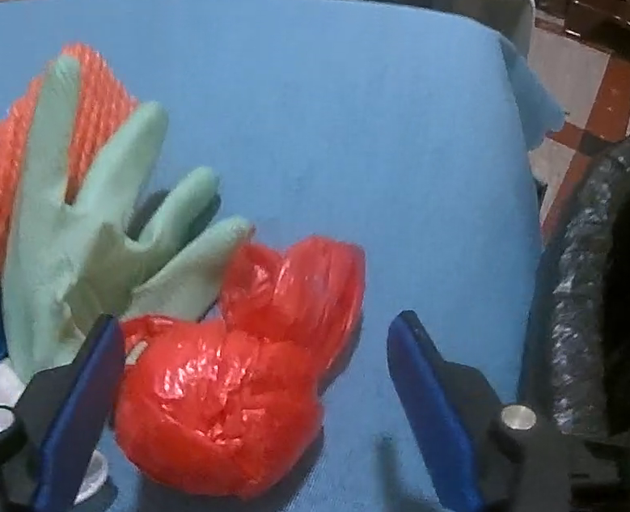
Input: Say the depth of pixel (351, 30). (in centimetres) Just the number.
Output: 34.3
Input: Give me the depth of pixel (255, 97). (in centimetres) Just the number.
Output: 27.8
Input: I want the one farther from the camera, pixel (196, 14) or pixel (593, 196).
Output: pixel (196, 14)
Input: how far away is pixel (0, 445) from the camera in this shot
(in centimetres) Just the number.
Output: 6.3
